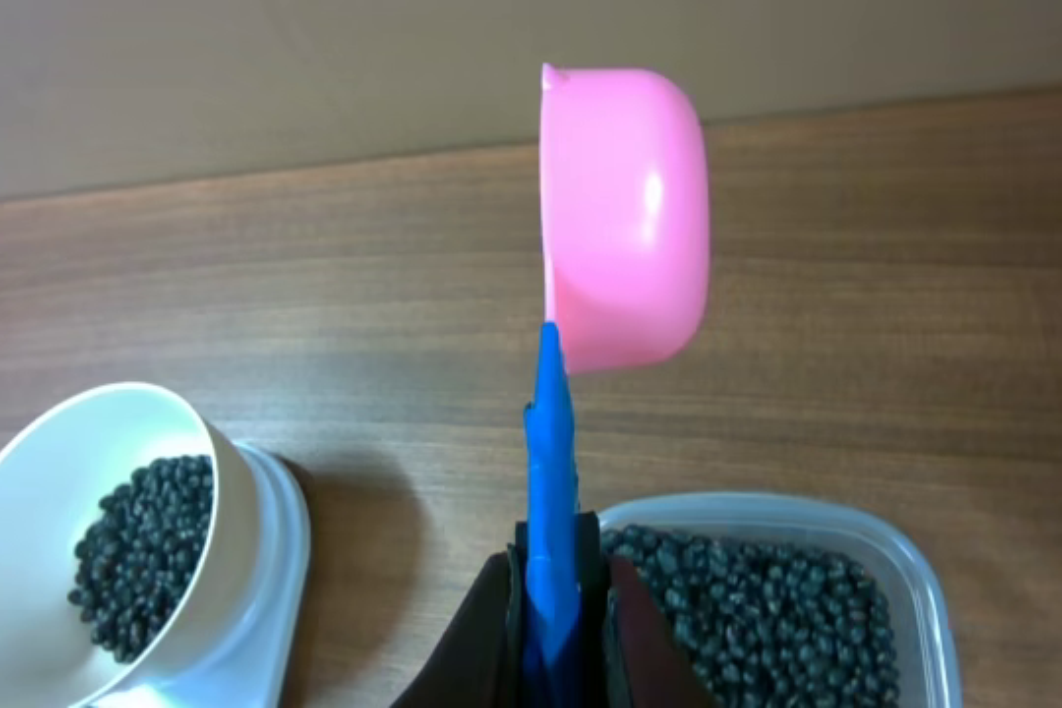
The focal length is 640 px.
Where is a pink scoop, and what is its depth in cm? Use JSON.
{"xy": [624, 195], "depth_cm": 12.3}
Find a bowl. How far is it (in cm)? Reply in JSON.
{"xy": [22, 659], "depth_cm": 33.4}
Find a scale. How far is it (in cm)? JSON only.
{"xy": [231, 679], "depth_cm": 35.3}
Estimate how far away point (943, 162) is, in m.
0.413
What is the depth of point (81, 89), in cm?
49.1
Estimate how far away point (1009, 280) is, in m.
0.371
